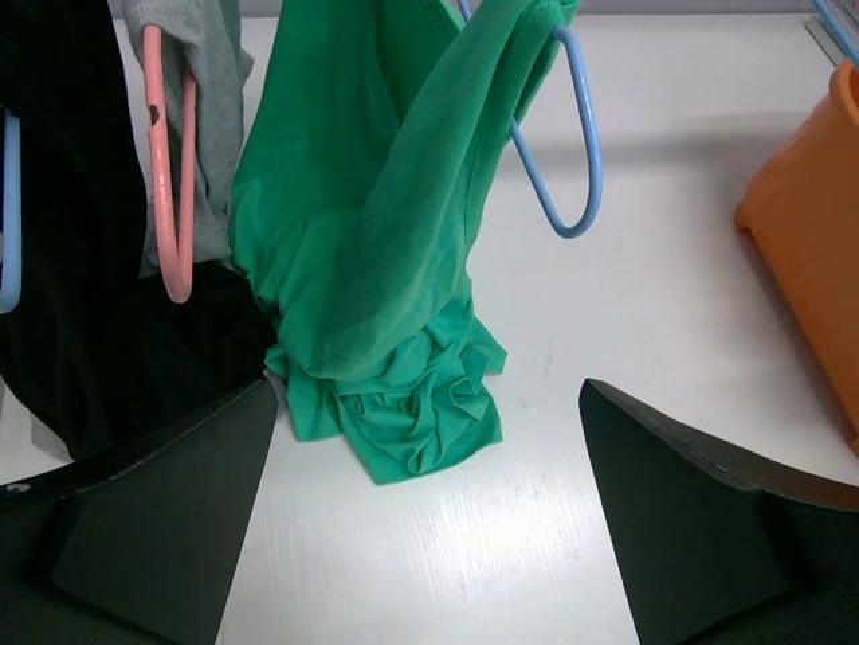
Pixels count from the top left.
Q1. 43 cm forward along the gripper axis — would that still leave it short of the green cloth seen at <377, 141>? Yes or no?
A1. no

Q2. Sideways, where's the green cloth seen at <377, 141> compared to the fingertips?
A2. left by 3.5 cm

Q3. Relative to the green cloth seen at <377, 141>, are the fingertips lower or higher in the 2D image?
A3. lower

